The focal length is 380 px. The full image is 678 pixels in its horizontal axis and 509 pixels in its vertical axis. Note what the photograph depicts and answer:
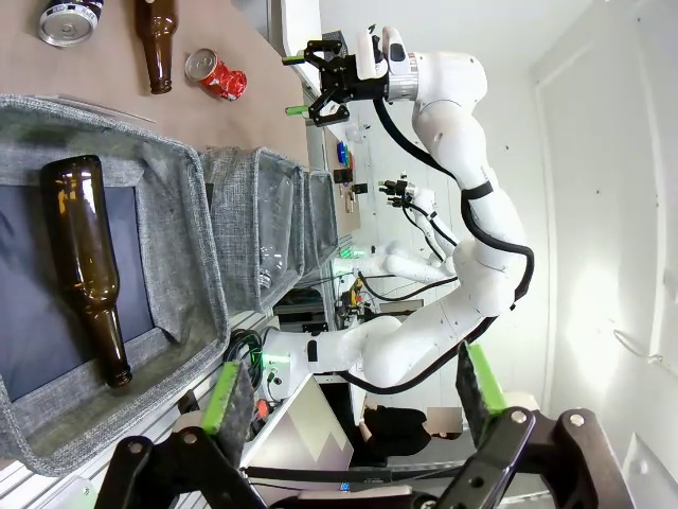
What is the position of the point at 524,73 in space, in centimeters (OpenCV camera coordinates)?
(192.6, -196.2, 333.4)

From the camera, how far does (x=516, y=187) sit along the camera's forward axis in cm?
361.7

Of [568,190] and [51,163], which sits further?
[568,190]

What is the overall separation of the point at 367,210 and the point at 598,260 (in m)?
2.319

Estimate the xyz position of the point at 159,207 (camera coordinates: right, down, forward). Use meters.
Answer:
(-0.207, -0.061, 0.398)

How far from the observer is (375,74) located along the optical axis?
1.717 feet

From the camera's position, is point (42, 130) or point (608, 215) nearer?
point (42, 130)

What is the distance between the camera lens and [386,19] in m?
2.584

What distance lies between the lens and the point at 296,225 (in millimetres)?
748

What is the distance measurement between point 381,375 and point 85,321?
773mm

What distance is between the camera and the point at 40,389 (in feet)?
0.725

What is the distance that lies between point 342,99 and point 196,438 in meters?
0.594

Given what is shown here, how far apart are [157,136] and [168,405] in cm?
49.3

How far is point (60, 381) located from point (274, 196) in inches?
21.53

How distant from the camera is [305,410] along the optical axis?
1.139 m

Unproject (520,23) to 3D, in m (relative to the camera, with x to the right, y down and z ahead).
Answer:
(1.429, -1.885, 2.376)

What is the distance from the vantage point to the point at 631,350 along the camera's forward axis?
2027mm

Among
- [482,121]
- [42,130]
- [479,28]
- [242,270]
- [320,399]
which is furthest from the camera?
[482,121]

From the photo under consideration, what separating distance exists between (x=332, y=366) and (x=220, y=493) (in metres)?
0.961

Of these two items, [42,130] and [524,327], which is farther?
[524,327]

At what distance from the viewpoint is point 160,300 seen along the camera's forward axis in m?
0.396

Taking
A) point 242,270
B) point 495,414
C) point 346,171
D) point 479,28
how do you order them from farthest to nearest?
point 479,28 → point 346,171 → point 242,270 → point 495,414

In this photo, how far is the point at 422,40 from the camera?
2945mm
